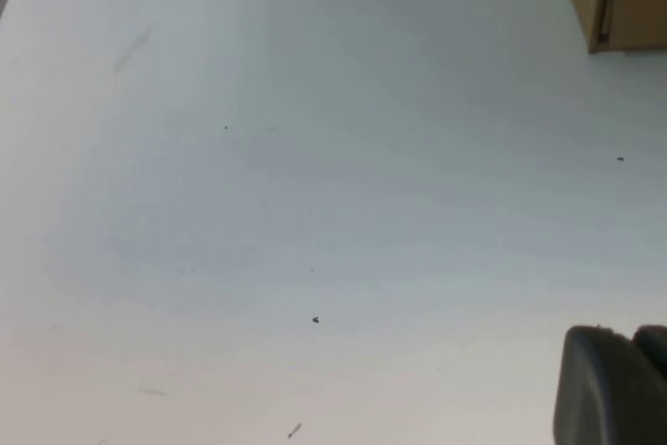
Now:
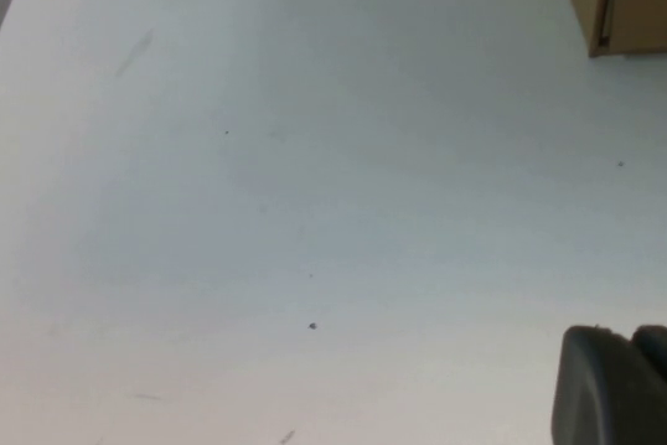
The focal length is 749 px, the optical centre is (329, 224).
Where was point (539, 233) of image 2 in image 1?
[540, 229]
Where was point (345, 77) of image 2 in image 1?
[345, 73]
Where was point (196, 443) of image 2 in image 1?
[198, 437]
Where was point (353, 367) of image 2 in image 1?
[355, 362]
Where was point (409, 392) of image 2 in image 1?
[411, 387]
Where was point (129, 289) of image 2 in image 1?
[130, 284]
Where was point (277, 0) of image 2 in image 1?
out of view
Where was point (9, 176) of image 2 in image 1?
[8, 171]
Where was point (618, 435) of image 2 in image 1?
on the gripper
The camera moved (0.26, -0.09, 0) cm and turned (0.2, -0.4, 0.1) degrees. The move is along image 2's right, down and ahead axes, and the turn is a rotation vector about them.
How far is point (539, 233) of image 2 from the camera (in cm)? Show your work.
In image 1: (540, 229)
Lens distortion: small
With the camera's turn undone = (540, 229) rotated by (-0.2, 0.4, -0.1) degrees = (546, 231)
Shift in x = 546 - 539 = 7 px, too small to triangulate
Depth by eye ≈ 32.4 cm
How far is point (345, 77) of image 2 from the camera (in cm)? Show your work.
In image 1: (345, 73)
Lens distortion: small
With the camera's turn undone = (345, 73) rotated by (-0.2, 0.4, -0.1) degrees = (350, 76)
Shift in x = 350 - 345 = 5 px, too small to triangulate
Depth by eye ≈ 43.9 cm
